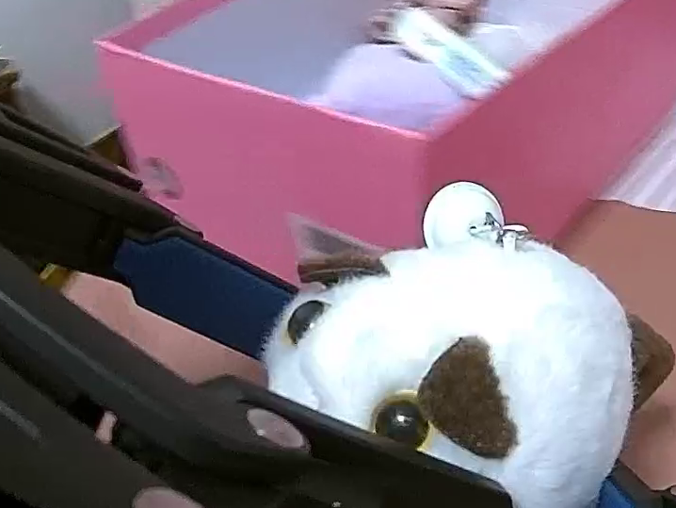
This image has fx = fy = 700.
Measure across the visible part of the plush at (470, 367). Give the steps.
Real span ≈ 5.8 cm
Edge pixels: (361, 255), (596, 497)
Apparent span = √((596 − 361)² + (497 − 255)²) = 337 px
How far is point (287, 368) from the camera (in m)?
0.12
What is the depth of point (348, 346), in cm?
10.8
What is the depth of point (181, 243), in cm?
14.1
